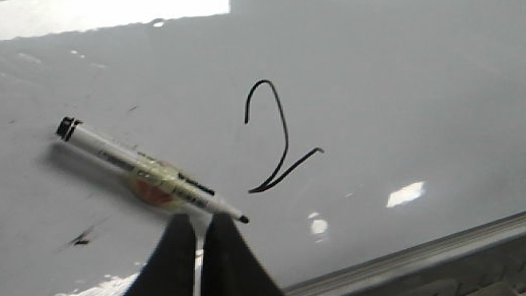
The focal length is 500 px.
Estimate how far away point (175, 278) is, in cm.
8.3
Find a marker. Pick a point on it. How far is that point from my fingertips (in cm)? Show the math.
Where the fingertips would meet: at (199, 249), depth ≈ 11.6 cm
Marker: at (156, 173), depth ≈ 32.2 cm
Forward = object depth - fingertip depth = 32.2 - 11.6 = 20.6 cm
Right of the fingertips ≈ -2.8 cm
Down from the fingertips ≈ 1.0 cm
Total distance = sqrt(forward^2 + right^2 + down^2) = sqrt(20.6^2 + (-2.8)^2 + 1.0^2) = 20.8 cm
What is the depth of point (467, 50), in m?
0.490
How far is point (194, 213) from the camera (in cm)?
33.2
